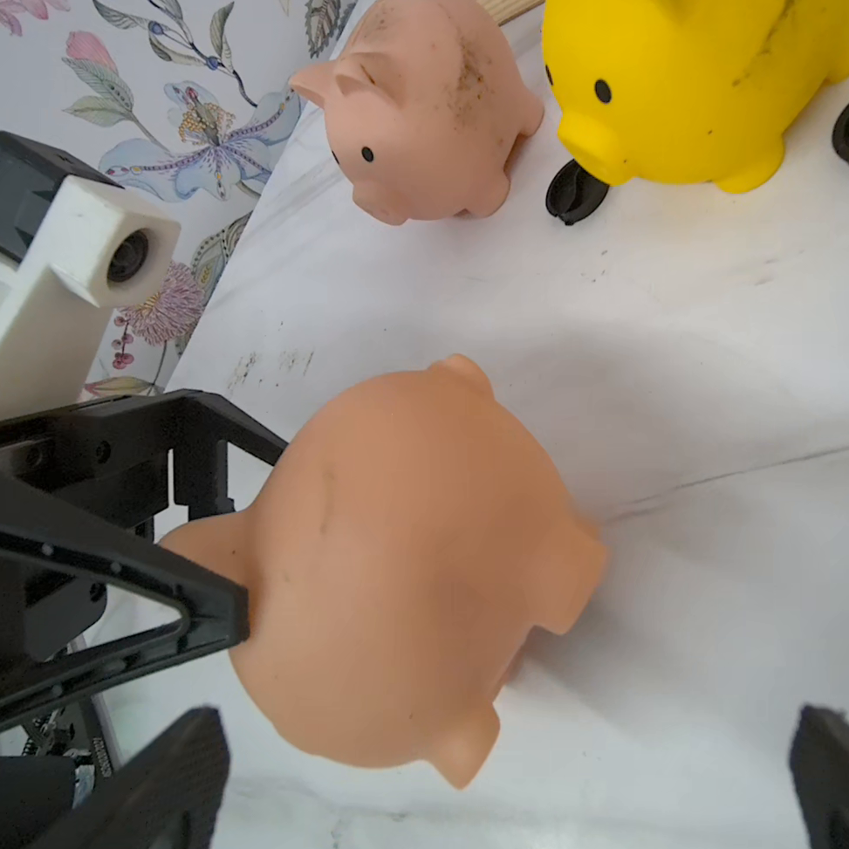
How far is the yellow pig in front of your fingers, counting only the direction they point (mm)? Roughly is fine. 144 millimetres
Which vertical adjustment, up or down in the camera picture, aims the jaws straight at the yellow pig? up
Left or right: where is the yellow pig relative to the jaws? right
